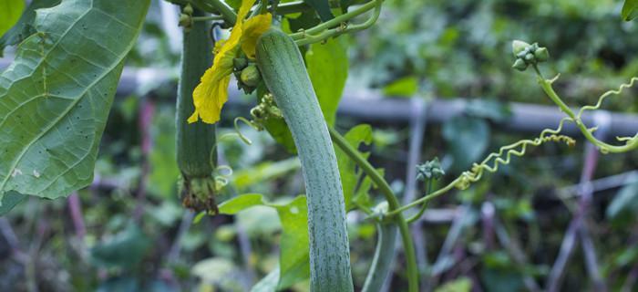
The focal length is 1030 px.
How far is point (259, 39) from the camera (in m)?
1.001
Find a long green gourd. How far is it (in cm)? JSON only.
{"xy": [196, 132], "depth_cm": 121.3}
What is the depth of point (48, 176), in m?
1.042
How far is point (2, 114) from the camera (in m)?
1.027
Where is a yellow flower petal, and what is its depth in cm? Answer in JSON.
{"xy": [212, 90], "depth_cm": 101.3}
